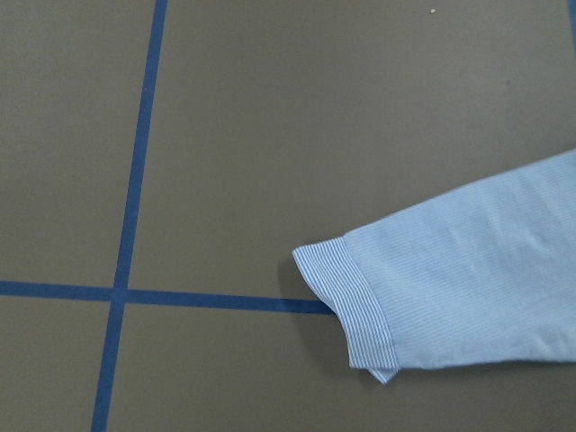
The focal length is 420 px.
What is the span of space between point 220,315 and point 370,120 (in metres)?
0.204

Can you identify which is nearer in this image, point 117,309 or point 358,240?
point 117,309

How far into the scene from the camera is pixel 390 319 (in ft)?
0.972

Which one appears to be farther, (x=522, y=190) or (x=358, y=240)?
(x=522, y=190)

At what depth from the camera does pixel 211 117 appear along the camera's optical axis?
1.131ft

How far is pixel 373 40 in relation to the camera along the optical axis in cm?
38.0

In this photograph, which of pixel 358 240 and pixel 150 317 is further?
pixel 358 240

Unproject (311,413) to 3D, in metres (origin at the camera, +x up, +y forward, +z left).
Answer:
(-0.140, 0.301, -0.017)

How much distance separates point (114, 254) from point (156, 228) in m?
0.035

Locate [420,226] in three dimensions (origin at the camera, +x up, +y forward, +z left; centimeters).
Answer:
(-0.6, 34.1, -10.8)

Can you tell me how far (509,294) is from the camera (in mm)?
338

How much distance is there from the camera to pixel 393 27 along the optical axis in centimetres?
38.5

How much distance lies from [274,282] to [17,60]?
274mm

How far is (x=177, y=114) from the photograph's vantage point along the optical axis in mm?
342

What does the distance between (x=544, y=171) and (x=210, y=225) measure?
0.293 meters

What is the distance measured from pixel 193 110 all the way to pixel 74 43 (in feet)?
0.376

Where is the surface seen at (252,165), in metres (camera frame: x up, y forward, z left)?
(0.043, 0.339, 0.029)

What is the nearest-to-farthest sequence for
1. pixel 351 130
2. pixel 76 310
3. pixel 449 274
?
1. pixel 76 310
2. pixel 449 274
3. pixel 351 130

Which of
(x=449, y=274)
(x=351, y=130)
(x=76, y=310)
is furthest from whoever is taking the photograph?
(x=351, y=130)

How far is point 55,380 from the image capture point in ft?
0.943

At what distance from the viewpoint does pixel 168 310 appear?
0.307 meters

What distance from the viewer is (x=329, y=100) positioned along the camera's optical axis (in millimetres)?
361

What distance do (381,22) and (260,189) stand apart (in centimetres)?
19.7
